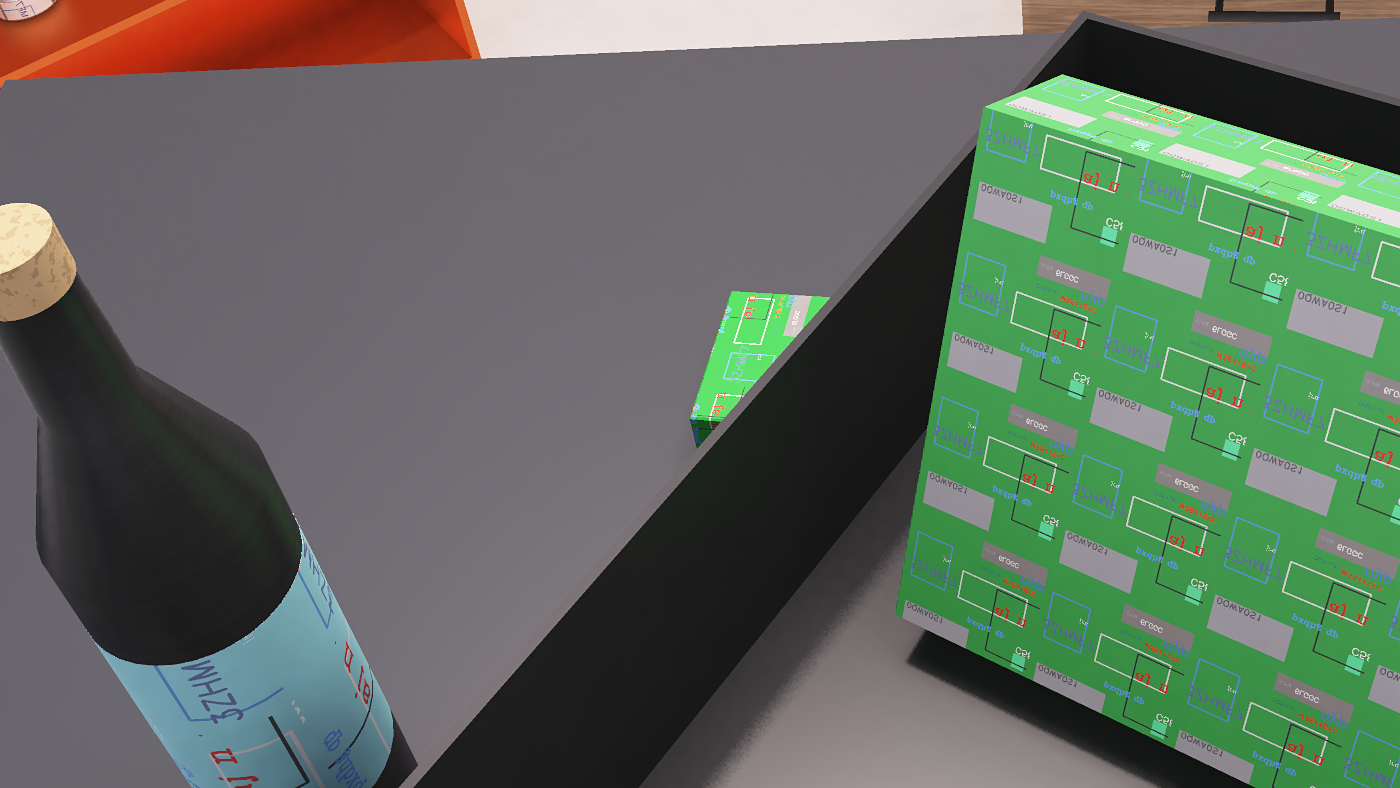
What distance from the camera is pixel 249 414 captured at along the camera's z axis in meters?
0.904

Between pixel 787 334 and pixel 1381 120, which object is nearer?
pixel 1381 120

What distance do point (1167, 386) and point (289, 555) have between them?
0.958 feet

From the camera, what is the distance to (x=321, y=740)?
670mm

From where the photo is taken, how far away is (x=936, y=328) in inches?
31.39

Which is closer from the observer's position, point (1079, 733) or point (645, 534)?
point (645, 534)

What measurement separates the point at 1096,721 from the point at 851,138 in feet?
1.191

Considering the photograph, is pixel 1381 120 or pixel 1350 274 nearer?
pixel 1350 274

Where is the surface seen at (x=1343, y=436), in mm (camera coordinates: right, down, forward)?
(200, 13, 601)

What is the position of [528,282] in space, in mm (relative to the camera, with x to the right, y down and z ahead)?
(-83, -54, 935)

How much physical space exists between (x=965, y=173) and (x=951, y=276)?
46mm

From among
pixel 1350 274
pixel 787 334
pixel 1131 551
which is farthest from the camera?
pixel 787 334

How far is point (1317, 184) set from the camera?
0.605m

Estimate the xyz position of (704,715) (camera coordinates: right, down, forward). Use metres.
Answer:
(0.002, 0.124, 0.745)

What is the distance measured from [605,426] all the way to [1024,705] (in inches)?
9.35

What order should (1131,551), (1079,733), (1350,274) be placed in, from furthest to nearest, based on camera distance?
(1079,733), (1131,551), (1350,274)

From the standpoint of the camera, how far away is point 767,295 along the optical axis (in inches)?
33.93

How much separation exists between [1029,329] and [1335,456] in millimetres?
110

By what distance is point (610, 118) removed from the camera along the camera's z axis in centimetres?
101.1

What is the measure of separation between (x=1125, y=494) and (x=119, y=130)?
25.74 inches

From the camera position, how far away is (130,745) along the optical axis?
2.576 feet

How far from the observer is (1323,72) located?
0.945 metres

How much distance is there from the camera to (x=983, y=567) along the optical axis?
0.701 m
